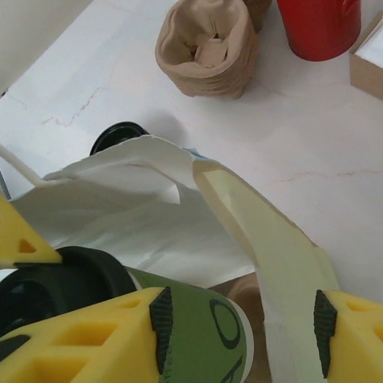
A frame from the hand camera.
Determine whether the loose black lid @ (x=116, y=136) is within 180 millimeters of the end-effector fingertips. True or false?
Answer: False
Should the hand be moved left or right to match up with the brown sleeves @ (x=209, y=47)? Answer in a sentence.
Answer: To reach the brown sleeves @ (x=209, y=47), the hand has to go left.
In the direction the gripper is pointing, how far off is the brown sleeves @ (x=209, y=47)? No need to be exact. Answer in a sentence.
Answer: To be level with the brown sleeves @ (x=209, y=47), the gripper must still advance 0.36 meters.
